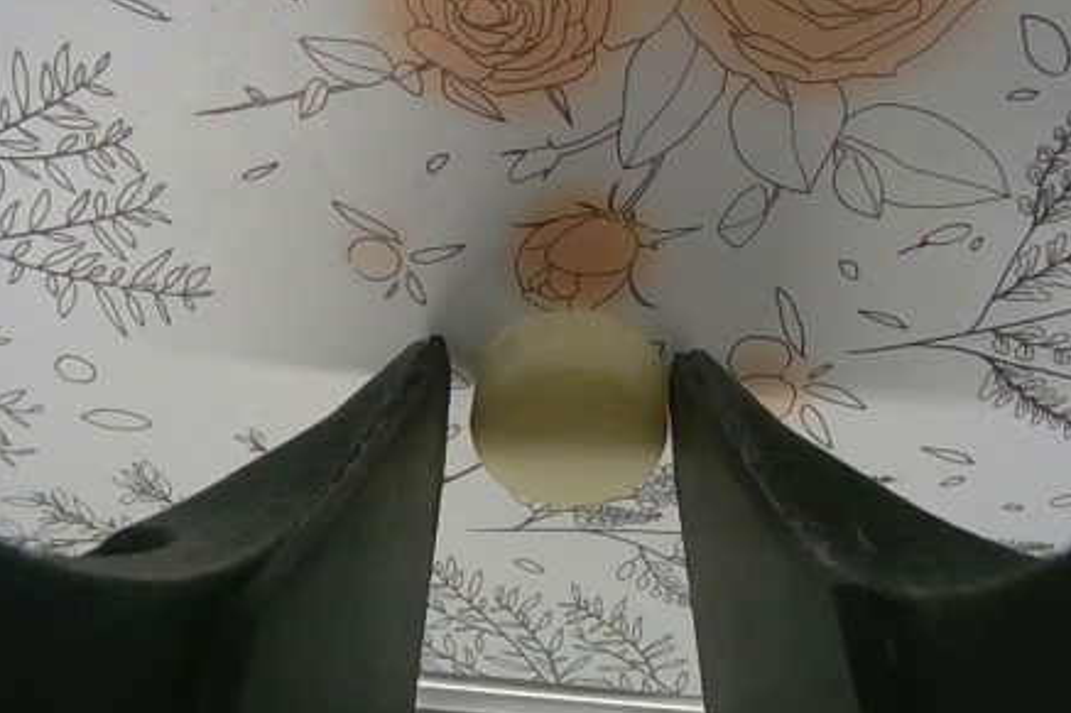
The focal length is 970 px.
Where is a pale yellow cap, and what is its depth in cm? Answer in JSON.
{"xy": [569, 407], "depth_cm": 13.9}
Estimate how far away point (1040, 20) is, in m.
0.120
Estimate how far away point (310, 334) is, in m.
0.149
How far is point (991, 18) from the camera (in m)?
0.120
